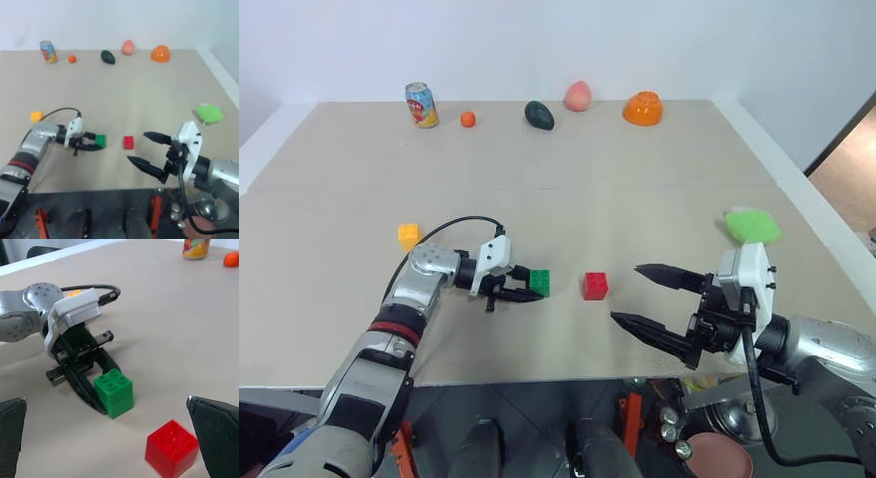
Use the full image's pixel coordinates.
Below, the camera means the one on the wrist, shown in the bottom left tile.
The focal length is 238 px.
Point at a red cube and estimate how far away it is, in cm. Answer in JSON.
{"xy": [171, 449], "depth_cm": 17.7}
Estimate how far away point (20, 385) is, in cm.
30.8
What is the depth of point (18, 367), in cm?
33.8
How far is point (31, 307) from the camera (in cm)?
28.8
